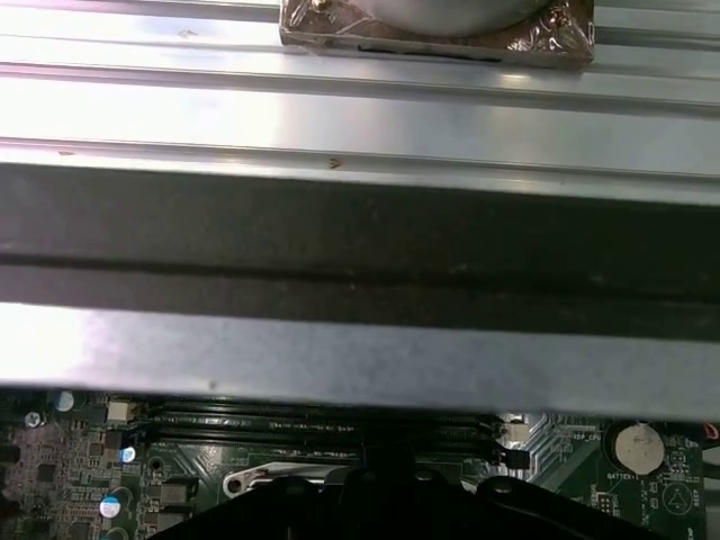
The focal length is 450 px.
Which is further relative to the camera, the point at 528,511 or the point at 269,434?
the point at 269,434

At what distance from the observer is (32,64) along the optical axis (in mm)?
222

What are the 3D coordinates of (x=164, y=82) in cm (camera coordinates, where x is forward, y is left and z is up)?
(22.4, 9.7, 9.7)

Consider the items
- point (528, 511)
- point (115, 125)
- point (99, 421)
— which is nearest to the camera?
point (528, 511)

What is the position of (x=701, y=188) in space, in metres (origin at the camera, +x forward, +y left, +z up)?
(0.227, -0.177, 0.045)

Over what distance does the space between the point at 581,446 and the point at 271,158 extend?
0.625ft

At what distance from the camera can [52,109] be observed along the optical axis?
0.720ft

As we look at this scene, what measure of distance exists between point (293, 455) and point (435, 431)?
0.189 ft

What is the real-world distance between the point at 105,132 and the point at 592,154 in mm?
245

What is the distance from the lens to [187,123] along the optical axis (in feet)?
0.729

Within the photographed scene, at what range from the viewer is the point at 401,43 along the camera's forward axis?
0.221 metres

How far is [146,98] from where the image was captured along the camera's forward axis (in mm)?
223

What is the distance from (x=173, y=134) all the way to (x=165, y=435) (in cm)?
14.2

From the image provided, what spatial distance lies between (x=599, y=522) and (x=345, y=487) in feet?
0.182

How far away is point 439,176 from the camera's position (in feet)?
0.737

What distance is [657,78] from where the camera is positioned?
0.762 feet

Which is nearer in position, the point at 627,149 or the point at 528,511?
the point at 528,511

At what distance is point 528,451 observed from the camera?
0.545 ft

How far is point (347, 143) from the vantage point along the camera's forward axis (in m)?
0.224

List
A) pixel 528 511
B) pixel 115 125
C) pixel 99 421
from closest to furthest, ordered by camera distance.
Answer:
pixel 528 511 < pixel 99 421 < pixel 115 125

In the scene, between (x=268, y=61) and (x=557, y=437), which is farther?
(x=268, y=61)

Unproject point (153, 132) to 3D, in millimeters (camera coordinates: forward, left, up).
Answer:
(221, 101, 71)

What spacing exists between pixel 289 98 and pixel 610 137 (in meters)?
0.165
